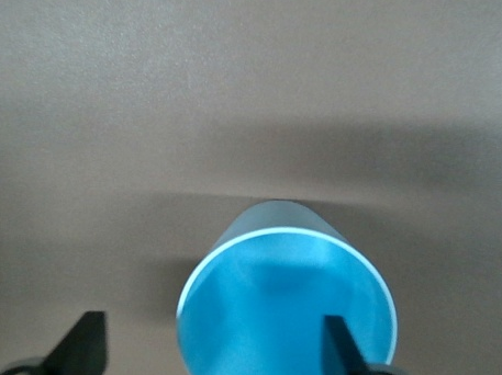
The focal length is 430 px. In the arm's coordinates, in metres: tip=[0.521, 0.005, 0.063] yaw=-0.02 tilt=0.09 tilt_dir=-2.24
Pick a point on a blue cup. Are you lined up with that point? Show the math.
Blue cup: pixel (279, 271)
Where the gripper would land: (224, 295)
Offset right in the picture ≈ 0.028 m
Offset up in the picture ≈ 0.004 m
Picture right, in the arm's axes = (cos(yaw), sin(yaw)) = (cos(-0.02), sin(-0.02)) = (1.000, -0.020)
Picture up, in the arm's axes = (-sin(yaw), cos(yaw)) = (0.020, 1.000)
Move = offset right × picture right + offset up × picture up = 0.028 × (1.000, -0.020) + 0.004 × (0.020, 1.000) = (0.028, 0.003) m
New position = tip + move = (0.521, 0.005) + (0.028, 0.003) = (0.549, 0.008) m
Distance to move = √(0.028² + 0.003²) = 0.028 m
Lined up (within 0.02 m)? 0.028 ≥ 0.02, so no
